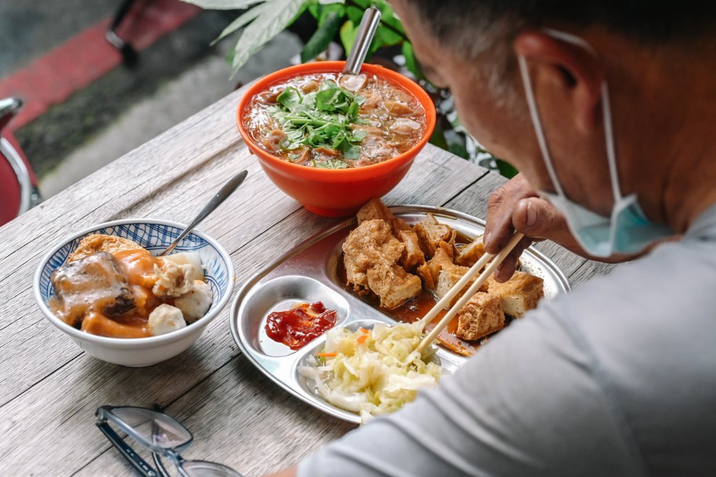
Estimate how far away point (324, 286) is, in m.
1.054
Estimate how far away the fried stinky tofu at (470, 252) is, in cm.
108.3
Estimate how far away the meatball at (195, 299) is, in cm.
96.4
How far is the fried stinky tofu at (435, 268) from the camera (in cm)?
106.7
